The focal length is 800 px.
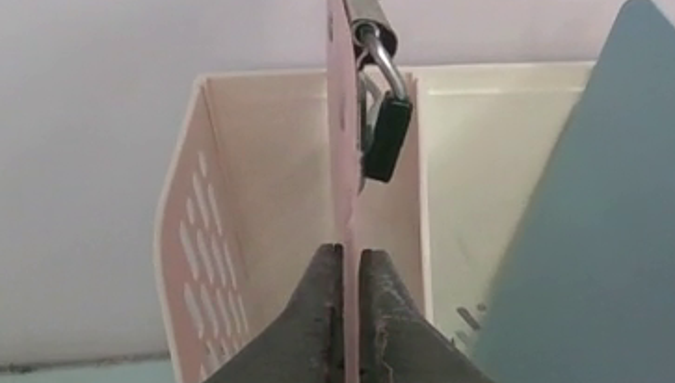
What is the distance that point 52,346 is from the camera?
1.774 feet

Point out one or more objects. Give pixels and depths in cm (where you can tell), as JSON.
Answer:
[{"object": "white file rack", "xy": [199, 225], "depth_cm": 27.6}, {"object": "blue clipboard", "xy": [674, 337], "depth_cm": 23.6}, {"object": "pink clipboard", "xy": [337, 95]}]

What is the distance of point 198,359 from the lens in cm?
26.9

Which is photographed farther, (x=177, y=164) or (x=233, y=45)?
(x=233, y=45)

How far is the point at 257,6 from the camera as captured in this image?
37.0 cm

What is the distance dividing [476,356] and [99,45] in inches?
9.13

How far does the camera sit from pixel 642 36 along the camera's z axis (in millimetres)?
252

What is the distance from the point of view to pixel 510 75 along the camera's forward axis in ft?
0.945

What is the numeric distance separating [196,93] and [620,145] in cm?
14.5

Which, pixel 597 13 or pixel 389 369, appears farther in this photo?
pixel 597 13

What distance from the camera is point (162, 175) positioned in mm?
440

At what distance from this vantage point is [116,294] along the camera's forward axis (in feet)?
1.666

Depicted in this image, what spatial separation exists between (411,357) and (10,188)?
0.397 m

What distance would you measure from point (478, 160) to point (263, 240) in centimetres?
9.6

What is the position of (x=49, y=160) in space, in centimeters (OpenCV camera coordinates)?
(-15.3, -1.7, 42.9)

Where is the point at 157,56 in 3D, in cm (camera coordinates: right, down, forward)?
(-8.7, -6.5, 38.7)

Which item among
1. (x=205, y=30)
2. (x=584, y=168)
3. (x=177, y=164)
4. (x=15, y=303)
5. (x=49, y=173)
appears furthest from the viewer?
(x=15, y=303)

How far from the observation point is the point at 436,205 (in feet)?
1.068
